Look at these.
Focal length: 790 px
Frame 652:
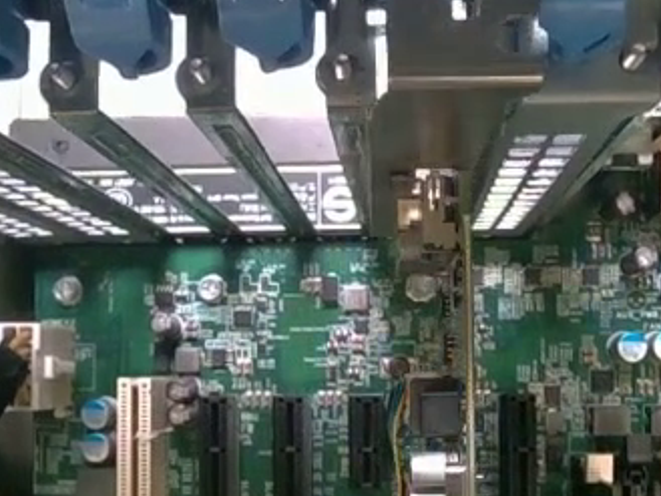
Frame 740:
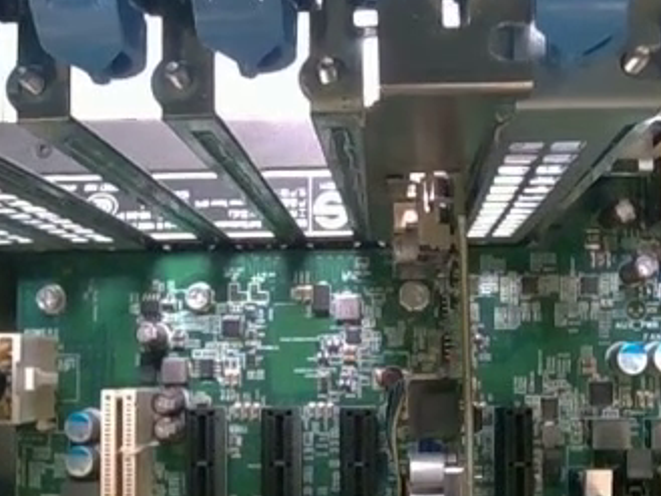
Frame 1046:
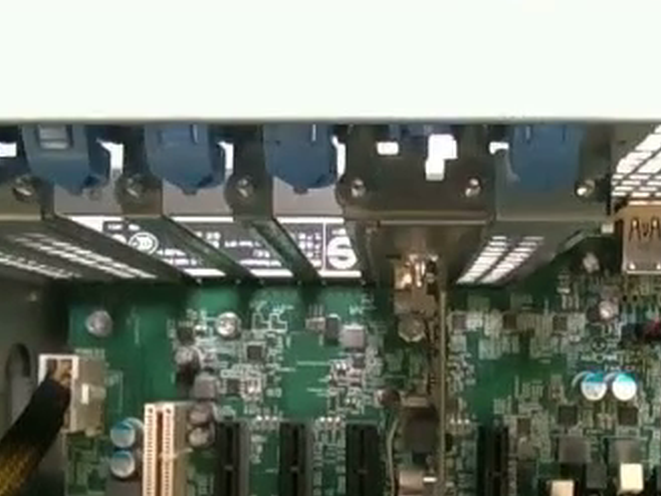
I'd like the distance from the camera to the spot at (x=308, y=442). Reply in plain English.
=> In camera coordinates, the spot at (x=308, y=442) has a depth of 0.243 m.
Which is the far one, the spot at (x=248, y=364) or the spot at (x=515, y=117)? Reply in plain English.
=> Between the spot at (x=248, y=364) and the spot at (x=515, y=117), the one lying at greater depth is the spot at (x=248, y=364).
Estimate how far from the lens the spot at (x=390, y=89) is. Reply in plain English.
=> The depth at the spot at (x=390, y=89) is 0.104 m.
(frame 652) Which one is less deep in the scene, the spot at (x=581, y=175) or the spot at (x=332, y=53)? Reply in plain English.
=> Of the spot at (x=581, y=175) and the spot at (x=332, y=53), the lower depth value goes to the spot at (x=332, y=53).
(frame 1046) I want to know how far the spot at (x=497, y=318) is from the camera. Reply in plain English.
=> The spot at (x=497, y=318) has a depth from the camera of 0.248 m.
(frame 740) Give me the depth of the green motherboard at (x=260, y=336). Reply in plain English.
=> The distance between the camera and the green motherboard at (x=260, y=336) comes out to 0.216 m.
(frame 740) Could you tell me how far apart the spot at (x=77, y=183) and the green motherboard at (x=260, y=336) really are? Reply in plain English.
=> The segment joining the spot at (x=77, y=183) and the green motherboard at (x=260, y=336) has a length of 0.076 m.
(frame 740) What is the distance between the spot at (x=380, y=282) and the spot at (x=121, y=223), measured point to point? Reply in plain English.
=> From the spot at (x=380, y=282) to the spot at (x=121, y=223) it is 0.069 m.
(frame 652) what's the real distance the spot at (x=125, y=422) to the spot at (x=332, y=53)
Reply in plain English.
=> The spot at (x=125, y=422) and the spot at (x=332, y=53) sit about 0.129 m from each other.
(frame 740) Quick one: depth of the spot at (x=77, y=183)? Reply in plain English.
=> The distance between the camera and the spot at (x=77, y=183) comes out to 0.155 m.
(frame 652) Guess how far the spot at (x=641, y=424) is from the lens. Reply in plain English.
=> By my estimate, the spot at (x=641, y=424) is 0.208 m from the camera.
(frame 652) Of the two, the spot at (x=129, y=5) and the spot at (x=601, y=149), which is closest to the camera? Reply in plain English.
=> Between the spot at (x=129, y=5) and the spot at (x=601, y=149), the one closer to the camera is the spot at (x=129, y=5).
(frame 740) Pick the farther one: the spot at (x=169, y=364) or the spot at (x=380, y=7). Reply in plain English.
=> Of the spot at (x=169, y=364) and the spot at (x=380, y=7), the more distant from the viewpoint is the spot at (x=169, y=364).
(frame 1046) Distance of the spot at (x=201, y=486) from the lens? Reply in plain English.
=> The depth at the spot at (x=201, y=486) is 0.246 m.
